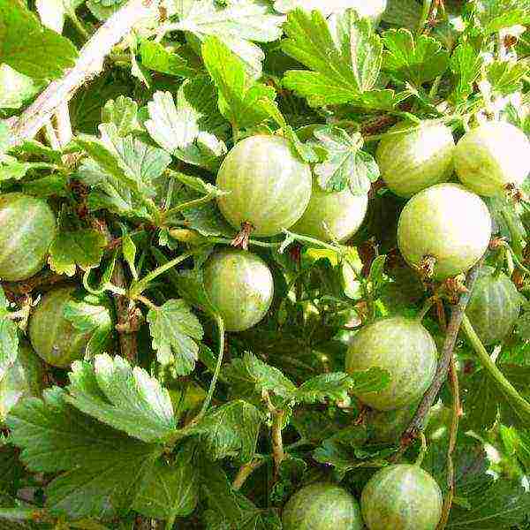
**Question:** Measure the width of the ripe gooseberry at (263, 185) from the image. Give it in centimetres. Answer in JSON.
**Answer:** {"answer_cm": 1.8}

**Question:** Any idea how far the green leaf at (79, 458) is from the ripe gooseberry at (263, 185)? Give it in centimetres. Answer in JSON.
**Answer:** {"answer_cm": 6.4}

